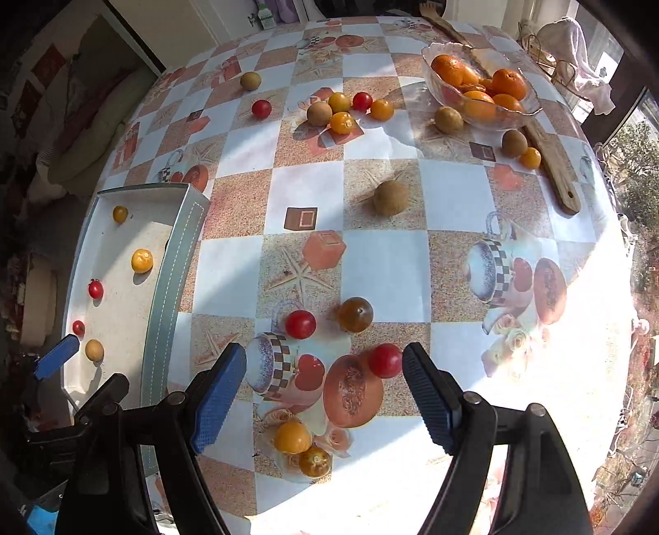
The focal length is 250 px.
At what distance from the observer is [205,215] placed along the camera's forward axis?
0.21 m

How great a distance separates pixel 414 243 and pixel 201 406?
164 millimetres

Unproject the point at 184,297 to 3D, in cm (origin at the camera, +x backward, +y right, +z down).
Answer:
(-20.4, -12.5, 1.5)

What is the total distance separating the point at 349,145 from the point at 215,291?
0.563ft

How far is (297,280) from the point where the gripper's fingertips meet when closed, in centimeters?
7.0

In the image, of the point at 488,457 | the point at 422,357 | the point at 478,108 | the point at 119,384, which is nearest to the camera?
the point at 488,457

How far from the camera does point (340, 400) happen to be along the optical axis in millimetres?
163

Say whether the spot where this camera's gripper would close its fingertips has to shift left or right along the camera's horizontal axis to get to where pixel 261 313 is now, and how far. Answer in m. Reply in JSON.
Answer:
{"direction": "left", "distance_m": 0.048}

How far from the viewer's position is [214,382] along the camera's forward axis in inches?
3.09

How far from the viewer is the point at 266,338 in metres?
0.18

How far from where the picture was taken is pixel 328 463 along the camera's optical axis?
0.14 metres

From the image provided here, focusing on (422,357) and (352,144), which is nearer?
(422,357)

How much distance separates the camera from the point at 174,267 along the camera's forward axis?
18.6 centimetres

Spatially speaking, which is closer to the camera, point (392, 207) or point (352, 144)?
point (392, 207)

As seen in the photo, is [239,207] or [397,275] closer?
[397,275]

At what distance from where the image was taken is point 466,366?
15.0 centimetres

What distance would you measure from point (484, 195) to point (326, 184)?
0.13 metres

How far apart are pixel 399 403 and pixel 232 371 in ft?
0.39

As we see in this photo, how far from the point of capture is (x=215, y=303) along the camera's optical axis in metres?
0.20

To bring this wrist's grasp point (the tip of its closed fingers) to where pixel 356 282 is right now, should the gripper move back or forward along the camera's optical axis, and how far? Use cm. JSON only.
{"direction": "forward", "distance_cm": 4.8}

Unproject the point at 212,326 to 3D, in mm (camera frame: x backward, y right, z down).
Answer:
(-192, -91, 38)

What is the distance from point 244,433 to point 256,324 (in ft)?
0.30

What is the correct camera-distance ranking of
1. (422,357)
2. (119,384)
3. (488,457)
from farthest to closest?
1. (119,384)
2. (422,357)
3. (488,457)

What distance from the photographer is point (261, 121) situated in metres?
0.23

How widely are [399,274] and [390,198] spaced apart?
0.173 ft

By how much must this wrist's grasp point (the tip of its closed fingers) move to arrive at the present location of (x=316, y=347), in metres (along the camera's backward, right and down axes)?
(-0.044, -0.006, 0.010)

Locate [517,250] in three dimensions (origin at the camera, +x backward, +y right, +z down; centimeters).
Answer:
(-15.5, 15.3, -2.4)
